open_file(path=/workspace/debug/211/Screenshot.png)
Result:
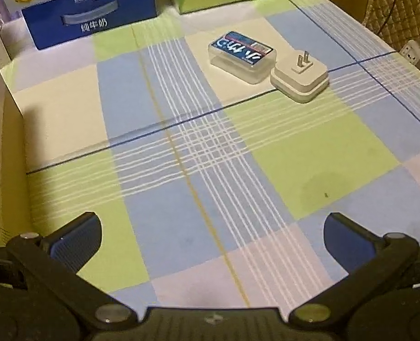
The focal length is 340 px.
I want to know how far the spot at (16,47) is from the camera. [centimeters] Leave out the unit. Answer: 54.6
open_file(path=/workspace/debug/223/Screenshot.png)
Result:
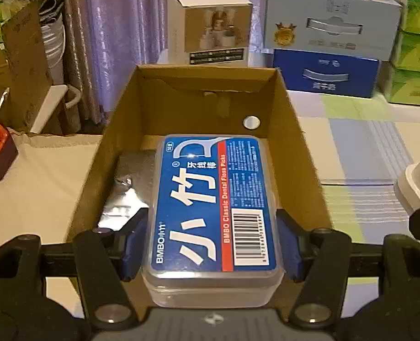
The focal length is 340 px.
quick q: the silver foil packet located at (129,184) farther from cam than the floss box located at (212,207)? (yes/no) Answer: Yes
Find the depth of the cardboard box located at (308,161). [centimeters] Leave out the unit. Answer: 33.5
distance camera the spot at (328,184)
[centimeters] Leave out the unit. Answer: 48.9
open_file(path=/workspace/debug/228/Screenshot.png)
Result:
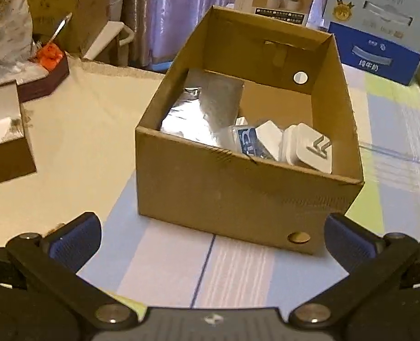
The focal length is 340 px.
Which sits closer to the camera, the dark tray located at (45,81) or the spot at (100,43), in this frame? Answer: dark tray located at (45,81)
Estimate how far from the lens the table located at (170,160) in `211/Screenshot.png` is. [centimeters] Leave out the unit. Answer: 37.7
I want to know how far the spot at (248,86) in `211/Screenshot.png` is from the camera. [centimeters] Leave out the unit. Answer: 44.3
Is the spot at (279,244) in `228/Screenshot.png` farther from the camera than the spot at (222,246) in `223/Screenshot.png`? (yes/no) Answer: Yes
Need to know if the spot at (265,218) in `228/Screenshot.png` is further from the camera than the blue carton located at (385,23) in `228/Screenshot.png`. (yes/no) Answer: No
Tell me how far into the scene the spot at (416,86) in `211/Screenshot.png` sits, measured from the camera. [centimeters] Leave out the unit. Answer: 42.4
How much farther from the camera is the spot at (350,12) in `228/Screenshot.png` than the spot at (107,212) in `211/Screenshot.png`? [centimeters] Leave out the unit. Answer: 27.9
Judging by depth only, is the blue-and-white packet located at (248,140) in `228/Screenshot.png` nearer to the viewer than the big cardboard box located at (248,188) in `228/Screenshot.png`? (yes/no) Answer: No
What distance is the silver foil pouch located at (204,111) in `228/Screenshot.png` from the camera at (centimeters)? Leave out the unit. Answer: 39.5
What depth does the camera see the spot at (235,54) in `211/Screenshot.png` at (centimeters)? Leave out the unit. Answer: 43.2
